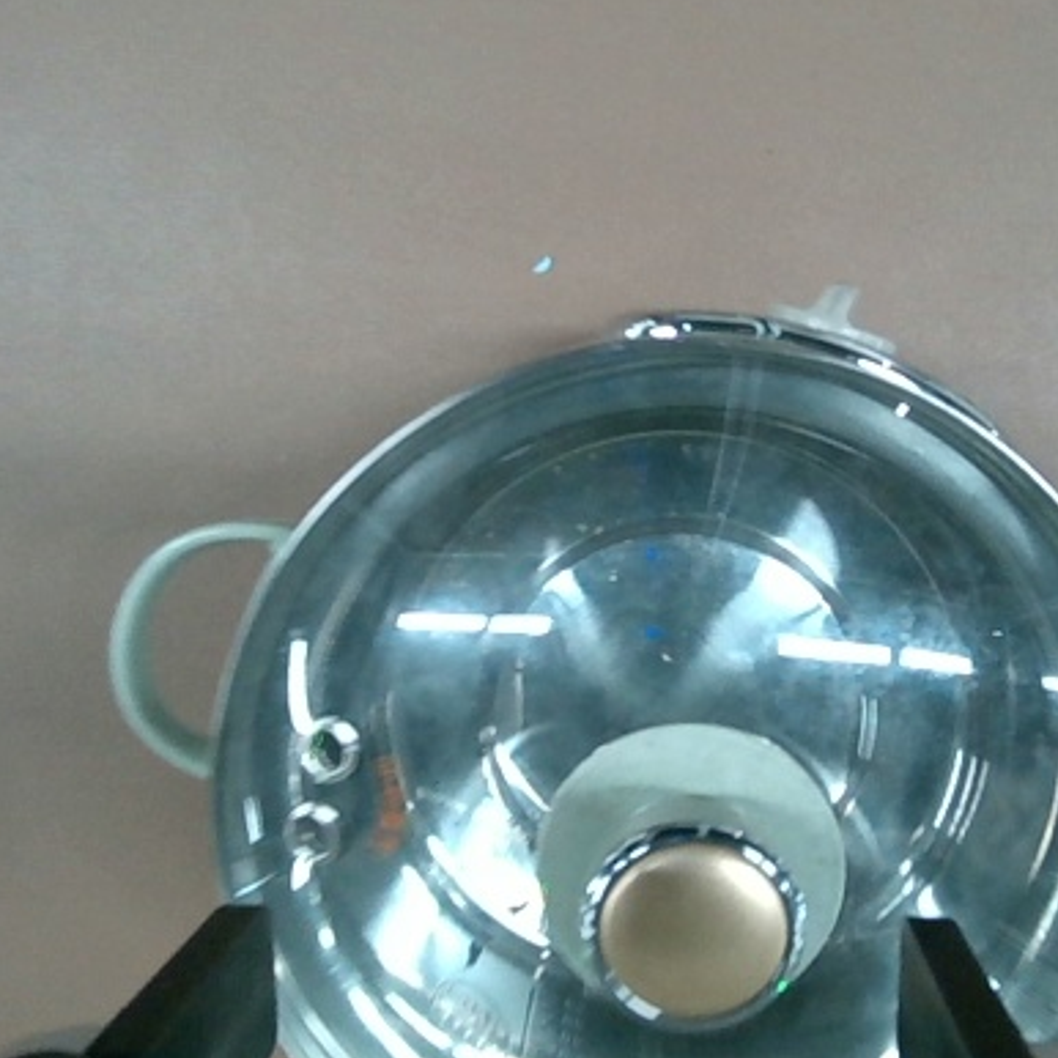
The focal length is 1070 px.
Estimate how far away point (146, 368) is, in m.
0.381
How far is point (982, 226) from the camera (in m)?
0.373
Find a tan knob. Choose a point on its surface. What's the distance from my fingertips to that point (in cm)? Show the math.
Where the fingertips would meet: at (588, 972), depth ≈ 16.4 cm
Tan knob: at (694, 922), depth ≈ 20.6 cm
Ahead = object depth - fingertip depth = 20.6 - 16.4 = 4.2 cm
Right of the fingertips ≈ 1.8 cm
Down from the fingertips ≈ 0.6 cm
Distance = sqrt(ahead^2 + right^2 + down^2) = sqrt(4.2^2 + 1.8^2 + 0.6^2) = 4.6 cm
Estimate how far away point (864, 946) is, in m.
0.291
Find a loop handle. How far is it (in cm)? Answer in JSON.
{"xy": [171, 642], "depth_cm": 39.5}
